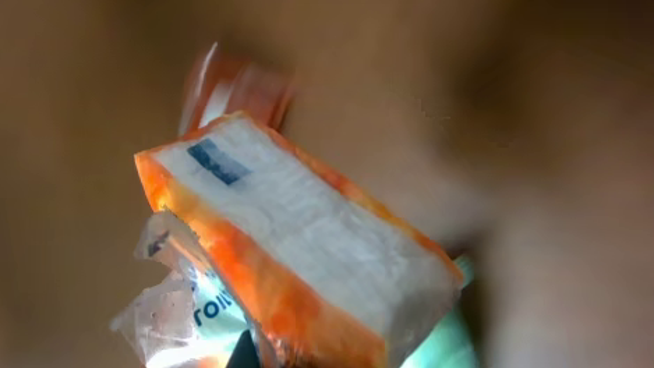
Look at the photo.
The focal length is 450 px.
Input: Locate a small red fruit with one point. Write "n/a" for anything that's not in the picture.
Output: n/a
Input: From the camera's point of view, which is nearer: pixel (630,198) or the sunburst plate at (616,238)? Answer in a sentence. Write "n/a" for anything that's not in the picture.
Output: n/a
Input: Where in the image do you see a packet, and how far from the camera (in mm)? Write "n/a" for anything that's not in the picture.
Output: (299,259), 75 millimetres
